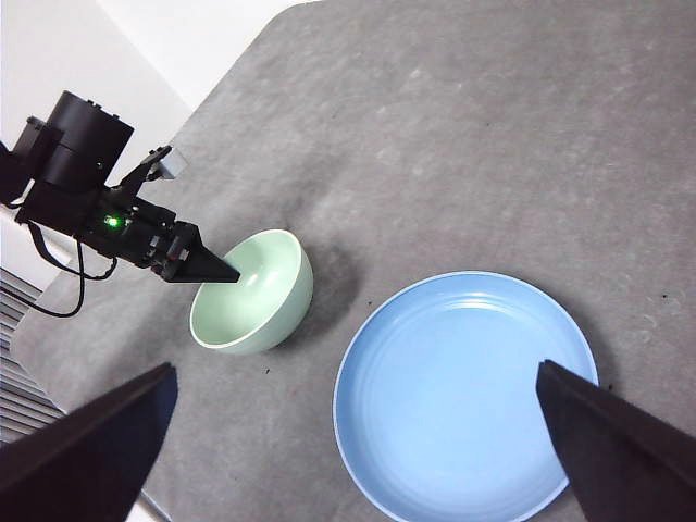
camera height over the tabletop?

0.371 metres.

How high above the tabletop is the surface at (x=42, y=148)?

0.243 metres.

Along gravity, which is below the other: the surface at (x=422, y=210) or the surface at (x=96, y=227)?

The surface at (x=422, y=210).

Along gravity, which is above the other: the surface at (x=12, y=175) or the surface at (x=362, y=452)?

The surface at (x=12, y=175).

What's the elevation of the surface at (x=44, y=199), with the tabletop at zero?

0.215 metres.

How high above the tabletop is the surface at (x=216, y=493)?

0.000 metres.

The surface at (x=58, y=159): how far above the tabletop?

0.231 metres.

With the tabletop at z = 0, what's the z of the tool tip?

0.266 metres.

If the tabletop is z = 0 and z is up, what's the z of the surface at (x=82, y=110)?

0.245 metres.

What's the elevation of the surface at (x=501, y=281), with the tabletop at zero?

0.026 metres.

